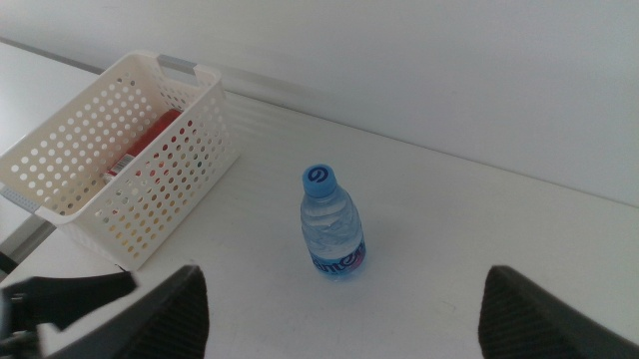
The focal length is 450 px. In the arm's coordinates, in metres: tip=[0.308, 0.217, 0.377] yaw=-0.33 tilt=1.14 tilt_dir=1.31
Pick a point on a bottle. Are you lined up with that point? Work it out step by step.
Bottle: pixel (331, 226)
Spot straight below the gripper: below the picture
Gap right in the picture ≈ -0.033 m
Gap up in the picture ≈ 0.227 m
Picture right, in the arm's axes = (cos(yaw), sin(yaw)) = (cos(-0.33), sin(-0.33)) = (0.946, -0.324)
Picture up, in the arm's axes = (-sin(yaw), cos(yaw)) = (0.324, 0.946)
Move = gap right × picture right + gap up × picture up = -0.033 × (0.946, -0.324) + 0.227 × (0.324, 0.946) = (0.042, 0.225) m
New position = tip + move = (0.308, 0.217) + (0.042, 0.225) = (0.350, 0.442) m
Distance to move = √(0.042² + 0.225²) = 0.229 m
Lined up (within 0.02 m)? 0.229 ≥ 0.02, so no
